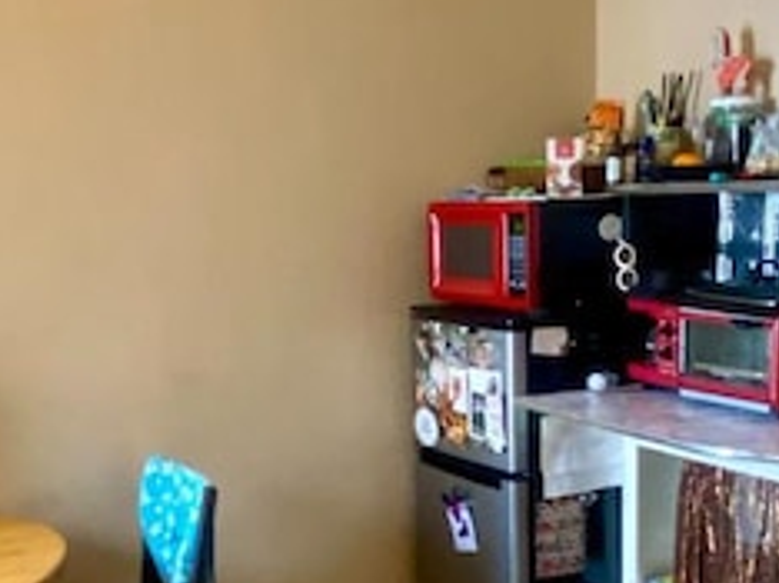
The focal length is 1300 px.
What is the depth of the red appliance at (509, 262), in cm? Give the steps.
Opposite edges: (427, 253), (572, 253)
Real span ~ 34.6 cm
Apparent span = 572 - 427 = 145 px
Distance from the camera = focal length * real span / apparent span = 1300 * 34.6 / 145 = 310.2 cm
